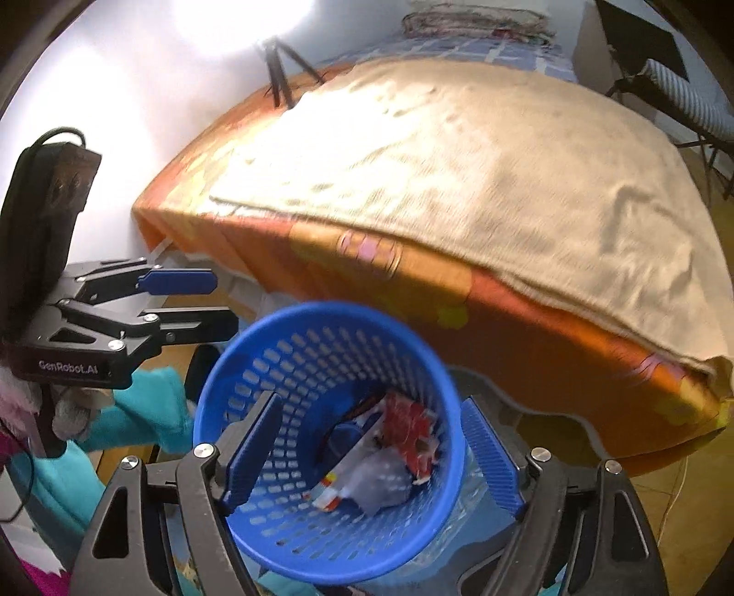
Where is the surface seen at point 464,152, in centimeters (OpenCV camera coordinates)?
(9.0, -15.6, 22.1)

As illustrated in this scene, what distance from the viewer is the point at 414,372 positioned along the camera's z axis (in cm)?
25.3

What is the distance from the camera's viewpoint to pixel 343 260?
0.222m

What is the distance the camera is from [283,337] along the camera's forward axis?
0.933 ft

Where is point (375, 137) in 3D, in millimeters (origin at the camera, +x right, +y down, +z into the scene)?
(9, -198, 263)

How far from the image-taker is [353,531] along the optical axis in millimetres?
264

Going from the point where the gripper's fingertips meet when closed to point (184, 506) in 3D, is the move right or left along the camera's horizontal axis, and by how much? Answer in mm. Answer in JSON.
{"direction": "left", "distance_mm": 46}

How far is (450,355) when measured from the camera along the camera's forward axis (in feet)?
0.921

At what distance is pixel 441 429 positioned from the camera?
240 millimetres

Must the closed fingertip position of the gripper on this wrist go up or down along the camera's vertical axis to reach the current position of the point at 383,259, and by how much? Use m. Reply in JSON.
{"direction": "up", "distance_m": 0.080}

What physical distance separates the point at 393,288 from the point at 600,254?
166mm

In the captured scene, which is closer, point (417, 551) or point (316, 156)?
point (417, 551)

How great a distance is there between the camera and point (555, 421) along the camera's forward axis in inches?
14.03

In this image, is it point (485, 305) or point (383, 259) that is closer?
point (485, 305)

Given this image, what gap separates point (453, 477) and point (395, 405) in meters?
0.206

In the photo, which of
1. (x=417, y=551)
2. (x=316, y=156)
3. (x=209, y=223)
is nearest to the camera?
(x=417, y=551)

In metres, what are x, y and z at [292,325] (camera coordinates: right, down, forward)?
(-0.075, 0.006, 0.272)

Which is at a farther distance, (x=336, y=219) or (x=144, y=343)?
(x=336, y=219)

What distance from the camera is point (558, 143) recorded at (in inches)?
8.14

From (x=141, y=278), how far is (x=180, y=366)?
0.618 metres

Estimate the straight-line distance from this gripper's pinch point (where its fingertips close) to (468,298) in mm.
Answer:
95

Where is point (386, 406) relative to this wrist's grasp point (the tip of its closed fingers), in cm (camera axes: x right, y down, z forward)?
(2.6, 9.1, 26.8)

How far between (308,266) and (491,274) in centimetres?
17.2

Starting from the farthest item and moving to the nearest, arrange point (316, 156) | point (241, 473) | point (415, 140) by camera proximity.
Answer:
point (316, 156), point (415, 140), point (241, 473)

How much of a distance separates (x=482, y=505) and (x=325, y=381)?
1.028 feet

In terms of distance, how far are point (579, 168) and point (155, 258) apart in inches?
38.88

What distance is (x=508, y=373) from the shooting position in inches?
9.47
